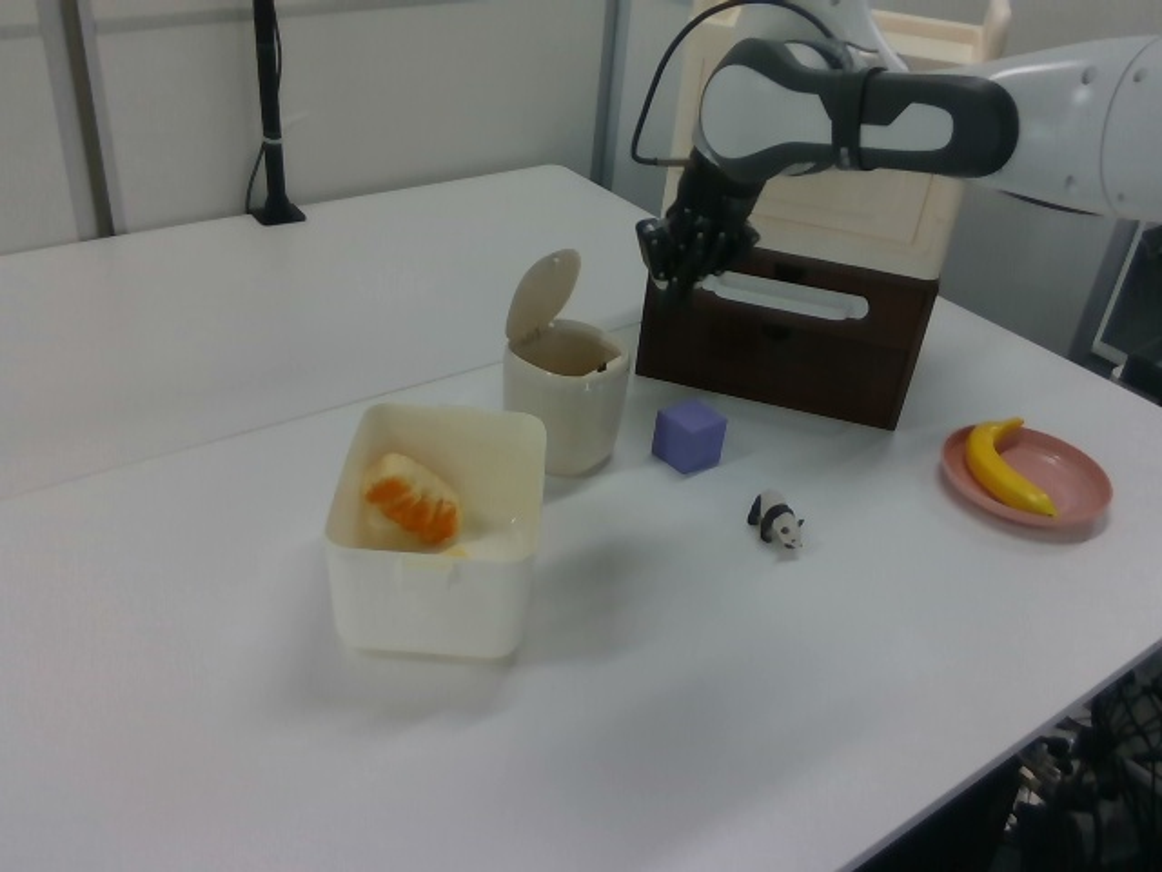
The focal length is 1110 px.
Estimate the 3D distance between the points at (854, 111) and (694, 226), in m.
0.304
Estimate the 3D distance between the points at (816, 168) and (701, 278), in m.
0.256
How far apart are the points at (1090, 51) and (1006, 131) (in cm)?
6.7
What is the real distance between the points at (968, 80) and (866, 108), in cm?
6.9
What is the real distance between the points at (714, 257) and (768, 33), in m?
0.239
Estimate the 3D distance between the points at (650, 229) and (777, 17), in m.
0.223
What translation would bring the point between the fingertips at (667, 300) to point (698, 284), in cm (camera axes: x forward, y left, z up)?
-2.0, -2.9, 1.4
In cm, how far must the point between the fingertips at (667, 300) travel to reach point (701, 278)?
4.5
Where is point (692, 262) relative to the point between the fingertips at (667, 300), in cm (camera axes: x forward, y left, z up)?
-2.0, -2.4, 3.5
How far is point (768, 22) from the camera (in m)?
0.883
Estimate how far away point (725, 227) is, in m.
1.050
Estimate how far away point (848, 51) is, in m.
0.842
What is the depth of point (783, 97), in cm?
78.2
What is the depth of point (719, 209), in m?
1.000
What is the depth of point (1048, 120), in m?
0.673
